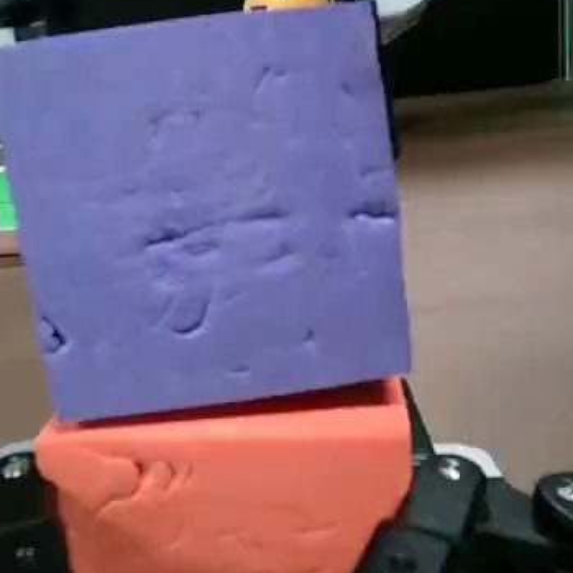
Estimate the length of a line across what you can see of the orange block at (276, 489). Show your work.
Actual size: about 5.5 cm
Edge pixels: (61, 517), (411, 473)
Apparent size = sqrt((411 - 61)^2 + (517 - 473)^2) = 353 px
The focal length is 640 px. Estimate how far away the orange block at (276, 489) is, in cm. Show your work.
Depth = focal length * actual size / apparent size = 640 * 5.5 / 353 = 10.0 cm
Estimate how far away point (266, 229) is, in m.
0.09
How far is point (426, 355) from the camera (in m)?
0.25
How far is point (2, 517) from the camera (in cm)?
9.2
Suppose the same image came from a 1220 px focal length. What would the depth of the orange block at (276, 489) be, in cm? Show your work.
Depth = focal length * actual size / apparent size = 1220 * 5.5 / 353 = 19.0 cm
